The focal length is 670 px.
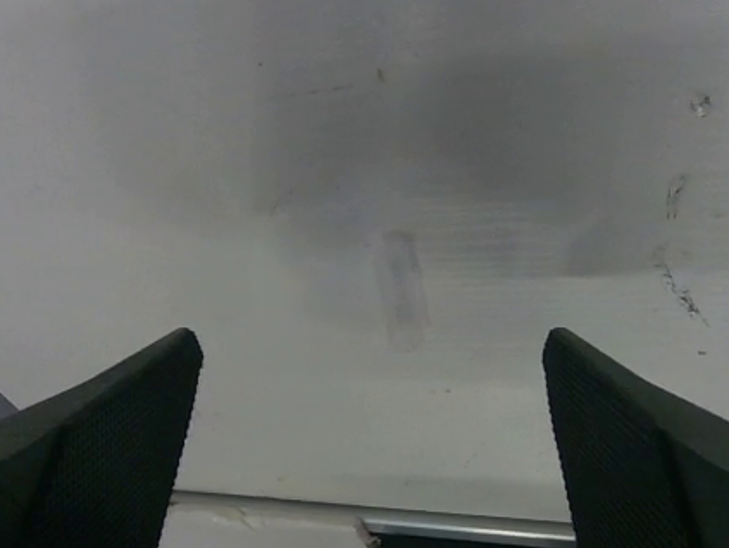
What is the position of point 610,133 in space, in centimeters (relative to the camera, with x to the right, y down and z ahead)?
(4.9, -2.8, 13.1)

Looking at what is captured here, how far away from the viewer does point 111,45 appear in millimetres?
148

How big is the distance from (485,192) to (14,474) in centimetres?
10.6

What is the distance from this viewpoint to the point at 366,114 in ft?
0.472

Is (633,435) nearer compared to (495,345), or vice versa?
(633,435)

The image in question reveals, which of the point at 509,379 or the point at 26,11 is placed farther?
the point at 509,379

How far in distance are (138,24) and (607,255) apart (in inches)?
4.54

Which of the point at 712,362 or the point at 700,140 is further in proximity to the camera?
the point at 712,362

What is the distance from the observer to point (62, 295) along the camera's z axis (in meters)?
0.224

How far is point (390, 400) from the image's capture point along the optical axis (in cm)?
21.8

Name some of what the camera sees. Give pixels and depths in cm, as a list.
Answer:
- table (564, 45): 12.1 cm

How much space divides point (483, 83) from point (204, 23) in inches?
2.30

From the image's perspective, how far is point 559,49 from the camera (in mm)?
122

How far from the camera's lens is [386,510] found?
27.6 centimetres

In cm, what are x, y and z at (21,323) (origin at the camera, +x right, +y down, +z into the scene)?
(-12.1, 1.7, 24.3)

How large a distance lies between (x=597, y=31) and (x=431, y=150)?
1.67 inches

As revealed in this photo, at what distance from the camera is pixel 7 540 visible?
0.077 metres

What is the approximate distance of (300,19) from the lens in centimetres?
13.2
